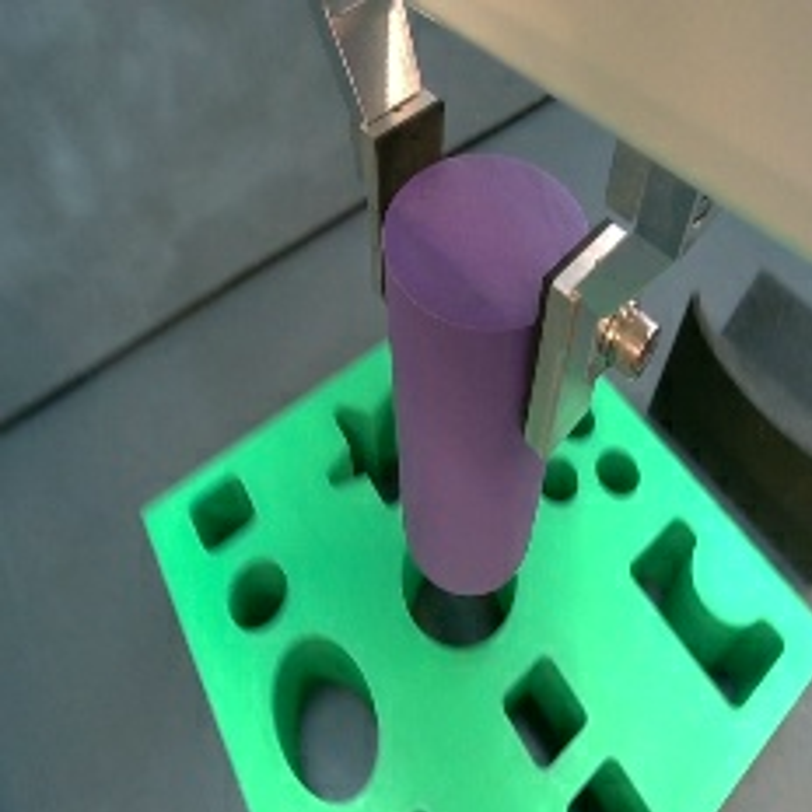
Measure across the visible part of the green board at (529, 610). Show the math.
Real size ≈ 23.1 cm
Edge pixels: (250, 804), (702, 491)
Apparent size = sqrt((702 - 250)^2 + (804 - 491)^2) = 550 px
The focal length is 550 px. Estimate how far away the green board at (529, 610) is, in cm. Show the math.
Depth = focal length * real size / apparent size = 550 * 23.1 / 550 = 23.1 cm
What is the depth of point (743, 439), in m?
0.304
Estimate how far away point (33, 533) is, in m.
0.318
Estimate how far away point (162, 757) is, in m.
0.264
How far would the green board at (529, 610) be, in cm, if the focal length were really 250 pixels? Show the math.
Depth = focal length * real size / apparent size = 250 * 23.1 / 550 = 10.5 cm
